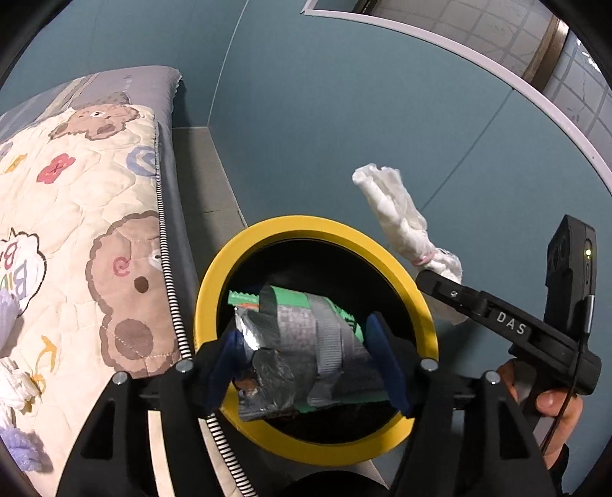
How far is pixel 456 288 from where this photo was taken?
148 mm

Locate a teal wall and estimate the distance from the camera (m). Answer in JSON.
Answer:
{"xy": [363, 114], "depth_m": 0.399}

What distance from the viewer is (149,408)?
0.201 feet

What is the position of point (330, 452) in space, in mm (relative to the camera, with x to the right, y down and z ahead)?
(20, 153, 139)

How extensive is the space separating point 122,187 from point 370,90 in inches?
18.29

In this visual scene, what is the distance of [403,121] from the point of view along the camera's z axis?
33.4cm

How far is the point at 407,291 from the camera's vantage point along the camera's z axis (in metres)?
0.288

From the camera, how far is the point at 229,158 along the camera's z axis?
1.057 metres

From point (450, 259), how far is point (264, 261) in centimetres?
19.4

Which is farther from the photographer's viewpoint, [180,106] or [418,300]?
[180,106]

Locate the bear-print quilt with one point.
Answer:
(76, 214)

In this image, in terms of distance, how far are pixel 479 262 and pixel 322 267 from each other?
0.241 metres

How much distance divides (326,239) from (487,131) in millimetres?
293

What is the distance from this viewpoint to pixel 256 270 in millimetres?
259

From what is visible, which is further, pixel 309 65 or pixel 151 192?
pixel 309 65

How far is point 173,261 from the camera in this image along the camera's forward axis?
0.826ft

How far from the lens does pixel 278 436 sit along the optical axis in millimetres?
137

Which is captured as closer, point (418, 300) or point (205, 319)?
point (205, 319)

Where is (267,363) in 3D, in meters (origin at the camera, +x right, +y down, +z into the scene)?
(-0.017, 0.047, 0.100)
